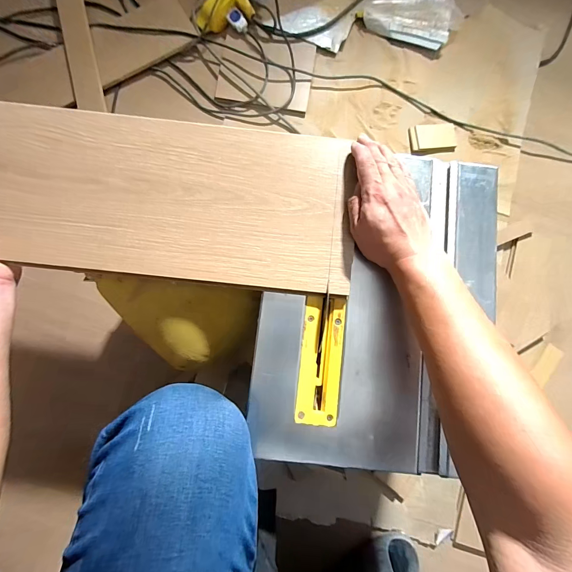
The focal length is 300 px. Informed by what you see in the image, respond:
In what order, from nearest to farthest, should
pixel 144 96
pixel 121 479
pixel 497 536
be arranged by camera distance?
pixel 497 536, pixel 121 479, pixel 144 96

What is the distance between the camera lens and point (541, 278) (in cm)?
67.5

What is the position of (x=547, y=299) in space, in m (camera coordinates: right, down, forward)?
(0.586, 0.028, 0.668)

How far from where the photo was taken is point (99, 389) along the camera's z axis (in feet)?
2.15

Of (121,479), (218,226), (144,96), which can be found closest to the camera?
(121,479)

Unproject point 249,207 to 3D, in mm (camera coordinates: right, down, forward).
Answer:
(-46, -100, 374)

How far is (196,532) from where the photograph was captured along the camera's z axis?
0.27 meters

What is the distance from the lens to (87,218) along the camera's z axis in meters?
0.38

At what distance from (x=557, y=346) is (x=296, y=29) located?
3.148ft

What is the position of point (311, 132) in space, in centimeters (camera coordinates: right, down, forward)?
(6.2, -36.7, 69.3)

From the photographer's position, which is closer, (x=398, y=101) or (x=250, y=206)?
(x=250, y=206)

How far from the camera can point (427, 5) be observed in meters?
0.72

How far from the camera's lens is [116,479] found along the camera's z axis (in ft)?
0.90

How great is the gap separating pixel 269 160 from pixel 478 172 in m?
0.28

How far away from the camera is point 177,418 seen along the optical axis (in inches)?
11.21

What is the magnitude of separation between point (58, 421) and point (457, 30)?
1.27 meters

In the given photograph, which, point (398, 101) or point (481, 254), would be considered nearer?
point (481, 254)

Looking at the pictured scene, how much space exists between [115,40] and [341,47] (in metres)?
0.54

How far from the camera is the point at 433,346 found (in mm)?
285

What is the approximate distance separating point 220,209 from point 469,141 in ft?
2.21

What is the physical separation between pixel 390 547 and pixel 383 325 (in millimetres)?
514

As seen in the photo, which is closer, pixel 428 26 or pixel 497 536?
pixel 497 536

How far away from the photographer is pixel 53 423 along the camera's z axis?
0.59m
